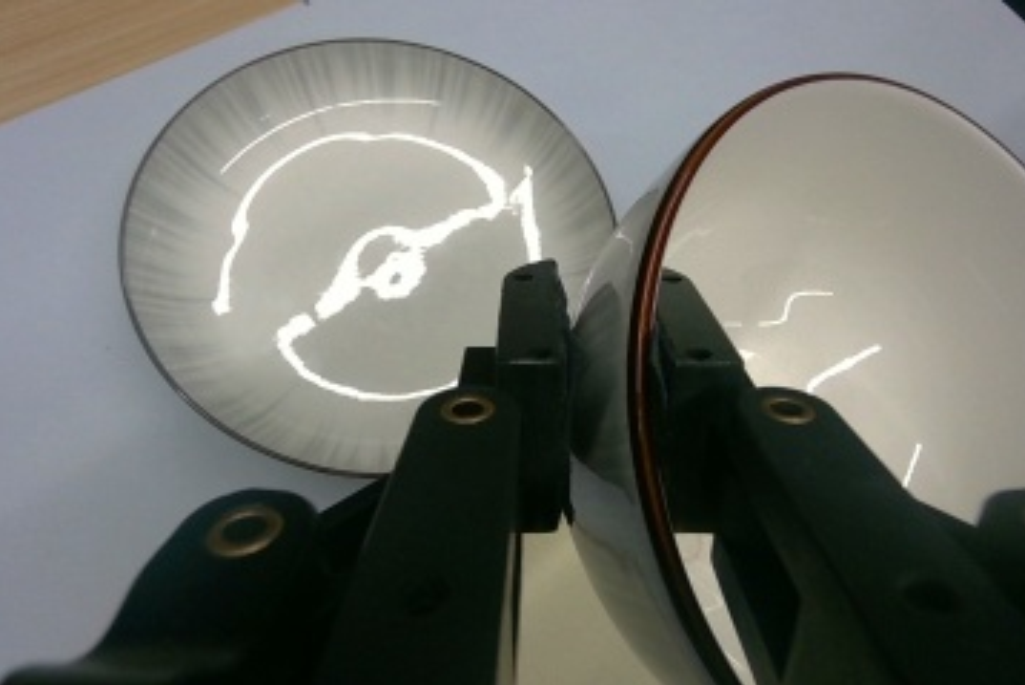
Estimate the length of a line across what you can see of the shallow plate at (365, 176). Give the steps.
Real span ≈ 17.7 cm
Edge pixels: (180, 392), (503, 79)
Span in pixels = sqrt((503 - 180)^2 + (392 - 79)^2) = 450 px
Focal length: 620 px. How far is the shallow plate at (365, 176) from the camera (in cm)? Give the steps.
Depth = focal length * real span / span in pixels = 620 * 17.7 / 450 = 24.4 cm
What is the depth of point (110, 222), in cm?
24.5
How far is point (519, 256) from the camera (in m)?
0.269
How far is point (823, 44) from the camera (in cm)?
36.8
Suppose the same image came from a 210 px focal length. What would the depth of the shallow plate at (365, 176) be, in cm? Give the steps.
Depth = focal length * real span / span in pixels = 210 * 17.7 / 450 = 8.3 cm
